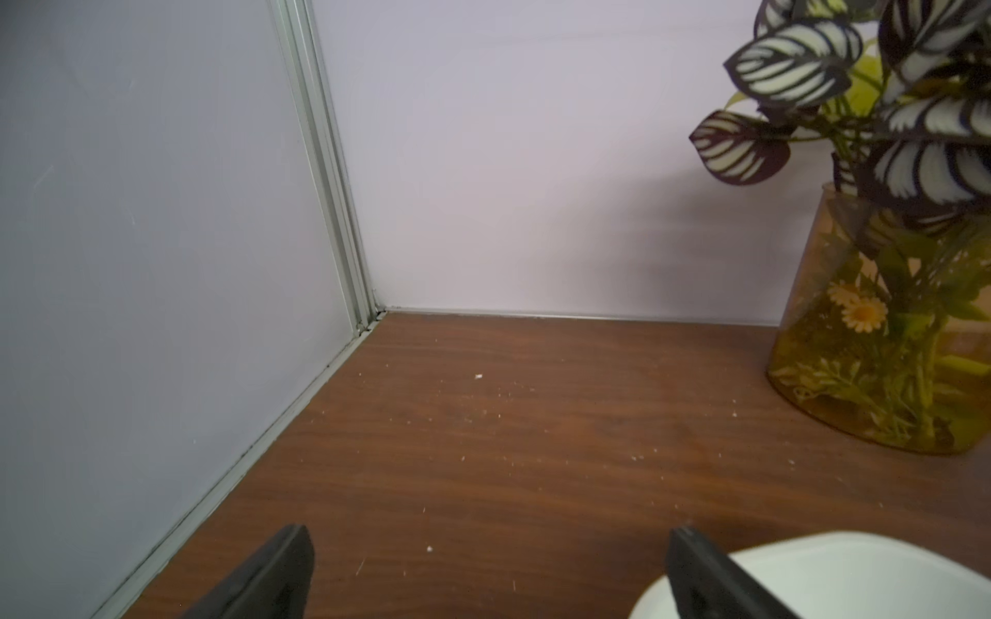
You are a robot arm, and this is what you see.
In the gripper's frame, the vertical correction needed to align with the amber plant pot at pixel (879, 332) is 0.026 m down.
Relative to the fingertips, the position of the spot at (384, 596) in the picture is lower.
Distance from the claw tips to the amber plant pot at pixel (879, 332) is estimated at 0.337 m.
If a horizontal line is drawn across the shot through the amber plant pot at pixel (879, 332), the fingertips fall below it.
